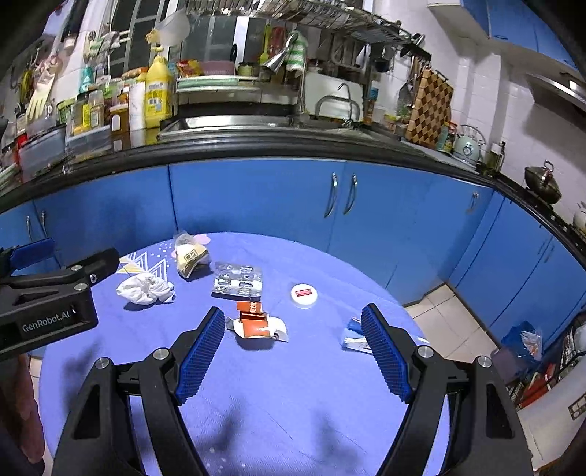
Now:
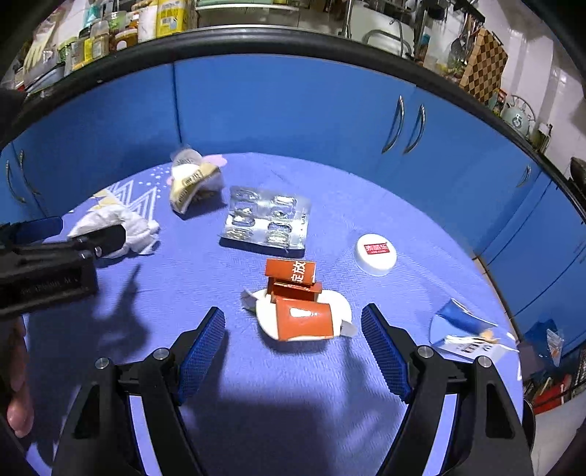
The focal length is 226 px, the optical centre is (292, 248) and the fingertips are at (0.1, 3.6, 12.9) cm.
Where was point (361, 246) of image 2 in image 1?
[293, 292]
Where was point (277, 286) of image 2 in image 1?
[243, 315]
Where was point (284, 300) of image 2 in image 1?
[247, 321]
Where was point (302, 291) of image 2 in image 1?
[256, 317]
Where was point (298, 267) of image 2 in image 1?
[252, 305]
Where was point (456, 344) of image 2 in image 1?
[355, 343]
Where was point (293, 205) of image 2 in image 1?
[252, 271]
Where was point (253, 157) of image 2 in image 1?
[227, 235]
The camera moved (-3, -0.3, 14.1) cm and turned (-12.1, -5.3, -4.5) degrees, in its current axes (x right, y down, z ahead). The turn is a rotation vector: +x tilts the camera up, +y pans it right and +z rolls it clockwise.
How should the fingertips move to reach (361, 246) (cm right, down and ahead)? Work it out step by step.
Same point in image 1: (293, 292)
Lens distortion: small
Without the rotation = (293, 292) rotated by (12.1, 5.3, 4.5) degrees = (312, 245)
Shift in x = 312 - 361 = -49 px
Pixels from centre = 312 - 292 = 20 px
Depth = (focal length * move right - pixels from centre * move ahead) / shift = (226 * (-3) - 20 * 14.1) / (-49) = (-678 - 282) / (-49) = -960 / (-49) = 19.6 cm
Right of the camera = (x - centre x) * depth / focal length = (361 - 292) * 19.6 / 226 = 6.0 cm
Down from the camera = (y - centre y) * depth / focal length = (246 - 248) * 19.6 / 226 = -0.2 cm
Offset = (right, down, depth) - fingertips = (6.0, -0.2, 19.6) - (0.1, 3.6, 12.9) = (5.9, -3.8, 6.7) cm
Between the fingers? no
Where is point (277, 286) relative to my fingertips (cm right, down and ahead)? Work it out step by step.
Same point in image 1: (243, 315)
Lens distortion: too large to triangulate
Depth: about 13.3 cm
Right of the camera = (x - centre x) * depth / focal length = (277 - 292) * 13.3 / 226 = -0.9 cm
Down from the camera = (y - centre y) * depth / focal length = (286 - 248) * 13.3 / 226 = 2.2 cm
Offset = (right, down, depth) - fingertips = (-0.9, 2.2, 13.3) - (0.1, 3.6, 12.9) = (-1.0, -1.4, 0.4) cm
Between the fingers? maybe
